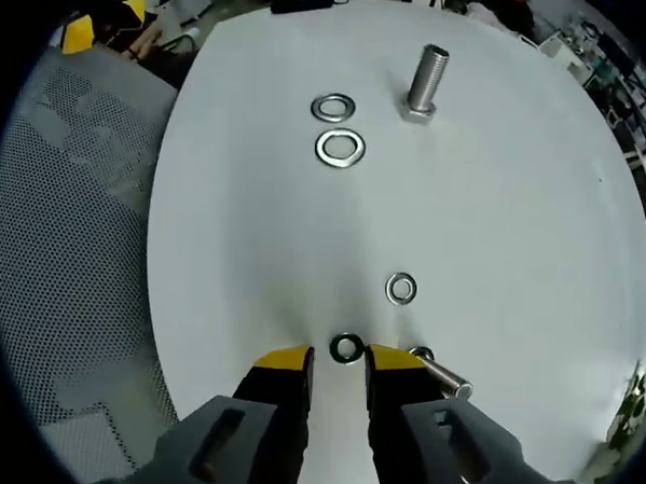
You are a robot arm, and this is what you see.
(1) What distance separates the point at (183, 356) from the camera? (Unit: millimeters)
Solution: 126
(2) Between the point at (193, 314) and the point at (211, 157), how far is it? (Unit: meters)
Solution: 0.12
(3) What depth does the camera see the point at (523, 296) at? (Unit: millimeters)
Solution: 122
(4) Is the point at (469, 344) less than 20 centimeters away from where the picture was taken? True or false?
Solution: true
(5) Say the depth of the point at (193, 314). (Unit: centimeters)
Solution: 13
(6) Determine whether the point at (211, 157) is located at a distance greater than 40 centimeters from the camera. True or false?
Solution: false
